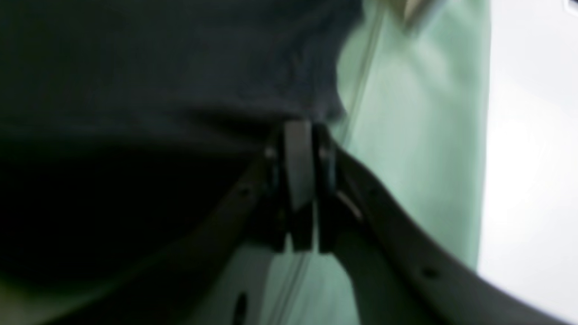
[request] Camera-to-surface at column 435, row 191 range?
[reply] 30.3 cm
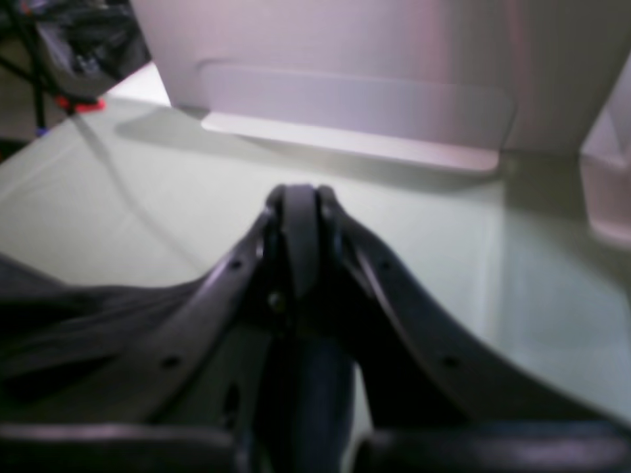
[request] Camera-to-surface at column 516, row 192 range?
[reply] 48.9 cm
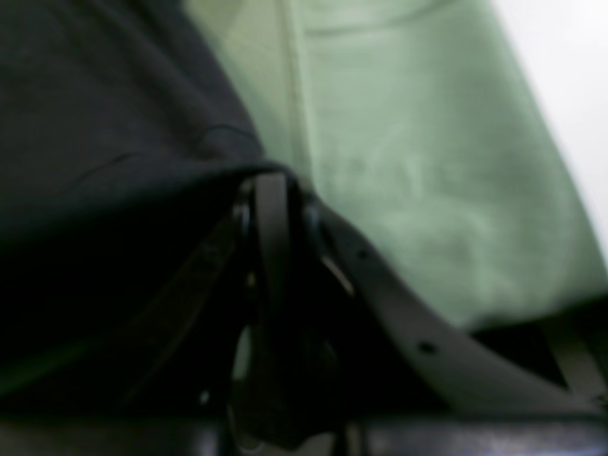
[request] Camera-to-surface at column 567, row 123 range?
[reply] 24.3 cm
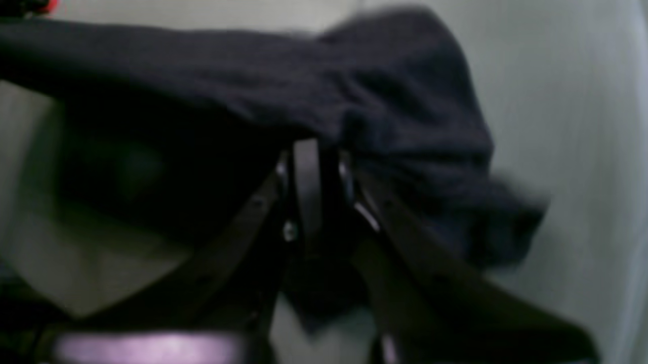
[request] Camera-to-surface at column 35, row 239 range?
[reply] 27.5 cm
